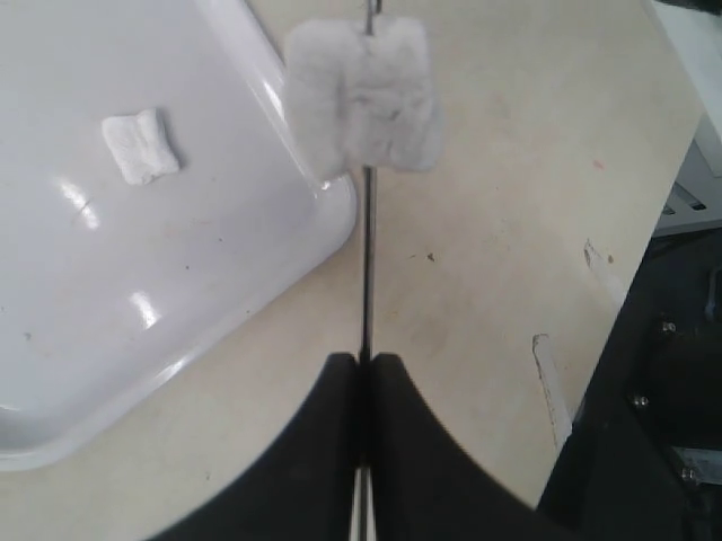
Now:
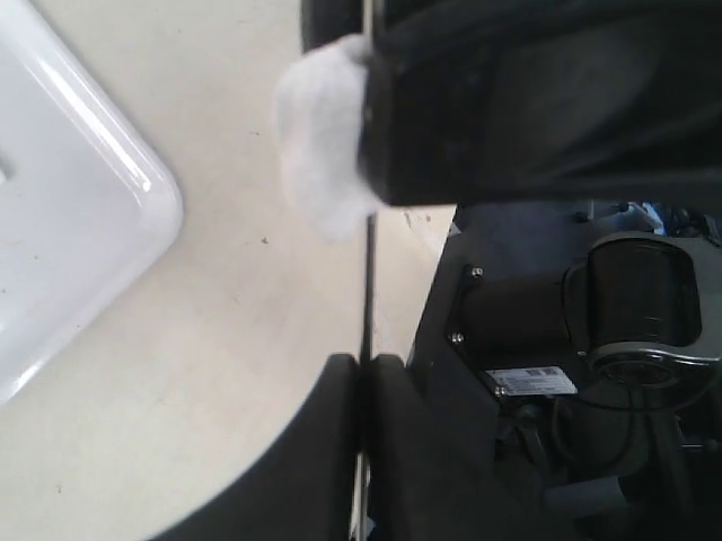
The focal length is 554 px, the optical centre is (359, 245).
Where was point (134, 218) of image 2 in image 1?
[310, 215]
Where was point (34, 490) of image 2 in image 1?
[185, 472]
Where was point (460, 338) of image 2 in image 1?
[644, 402]
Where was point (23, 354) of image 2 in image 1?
[195, 332]
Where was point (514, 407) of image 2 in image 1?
[703, 496]
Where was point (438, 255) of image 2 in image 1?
[620, 301]
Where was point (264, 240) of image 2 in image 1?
[430, 256]
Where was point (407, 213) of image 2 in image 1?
[587, 250]
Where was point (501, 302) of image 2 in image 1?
[701, 366]
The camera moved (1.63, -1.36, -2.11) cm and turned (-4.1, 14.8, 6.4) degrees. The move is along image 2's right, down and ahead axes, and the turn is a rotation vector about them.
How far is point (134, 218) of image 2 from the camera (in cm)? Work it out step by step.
In image 1: (310, 215)
Lens distortion: small
With the camera's turn undone = (310, 215) rotated by (4.1, -14.8, -6.4) degrees = (153, 186)
Shift in y = 186 - 218 = -32 px
Pixels from centre = 186 - 245 = -59 px
Depth = (focal length * move down - pixels from centre * move ahead) / shift = (554 * (-1.36) - (-59) * (-2.11)) / (-32) = (-753.44 - 124.49) / (-32) = -877.93 / (-32) = 27.4 cm
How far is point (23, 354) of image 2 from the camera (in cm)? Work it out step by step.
In image 1: (195, 332)
Lens distortion: small
With the camera's turn undone = (195, 332) rotated by (4.1, -14.8, -6.4) degrees = (36, 328)
Shift in y = 328 - 354 = -26 px
Pixels from centre = 328 - 245 = 83 px
Depth = (focal length * move down - pixels from centre * move ahead) / shift = (554 * (-1.36) - 83 * (-2.11)) / (-26) = (-753.44 - (-175.13)) / (-26) = -578.31 / (-26) = 22.2 cm
